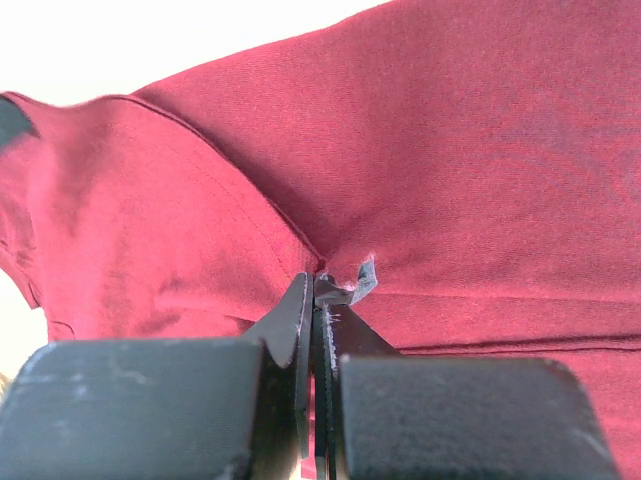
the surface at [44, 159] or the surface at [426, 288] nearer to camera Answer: Weighing the surface at [44, 159] against the surface at [426, 288] for camera distance, the nearer is the surface at [426, 288].
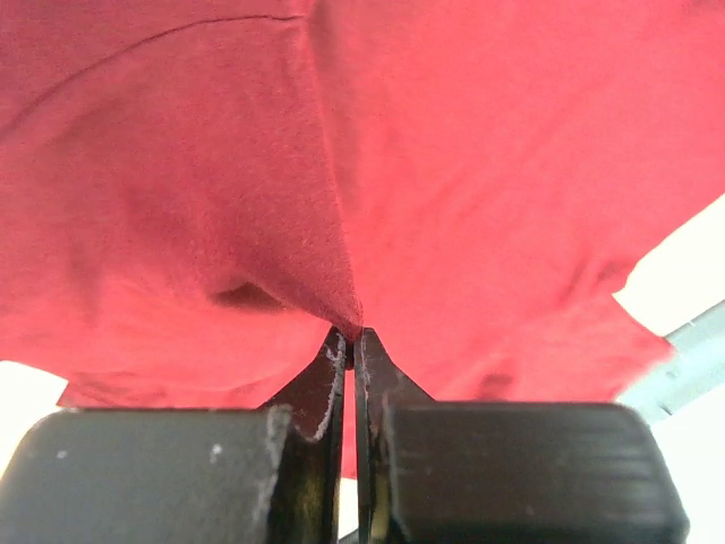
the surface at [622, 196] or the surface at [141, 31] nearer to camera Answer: Weighing the surface at [622, 196] against the surface at [141, 31] for camera distance, the nearer is the surface at [141, 31].
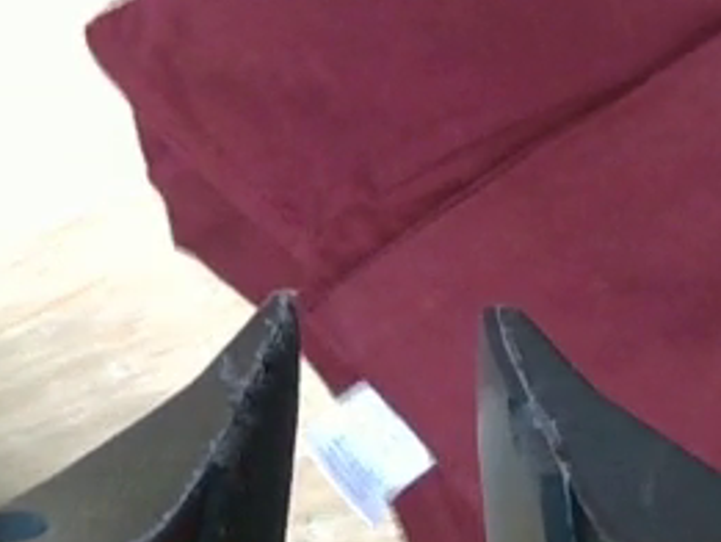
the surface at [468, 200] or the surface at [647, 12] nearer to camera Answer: Weighing the surface at [468, 200] against the surface at [647, 12] for camera distance, the nearer is the surface at [647, 12].
